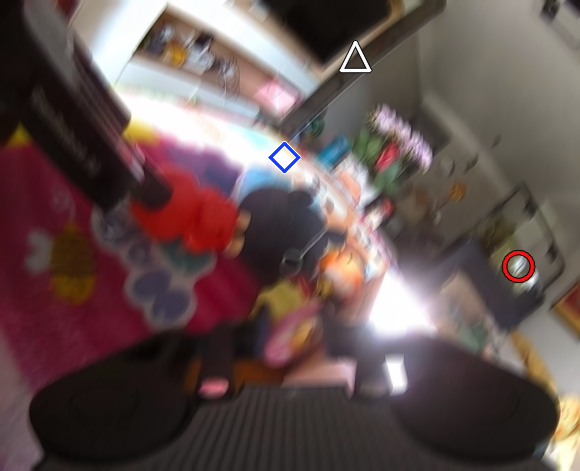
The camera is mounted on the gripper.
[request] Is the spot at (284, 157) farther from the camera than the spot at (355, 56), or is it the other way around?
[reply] spot at (355, 56)
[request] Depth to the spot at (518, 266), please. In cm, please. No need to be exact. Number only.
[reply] 187
